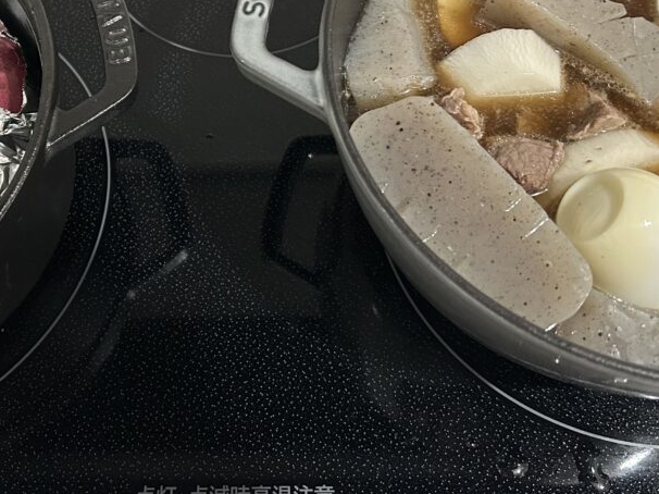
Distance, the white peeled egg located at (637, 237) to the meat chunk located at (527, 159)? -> 2.1 inches
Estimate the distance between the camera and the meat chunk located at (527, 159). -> 17.5 inches
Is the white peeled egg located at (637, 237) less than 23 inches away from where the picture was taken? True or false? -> true
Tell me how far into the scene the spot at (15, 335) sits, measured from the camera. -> 17.8 inches
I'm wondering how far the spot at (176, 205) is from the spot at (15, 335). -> 3.3 inches
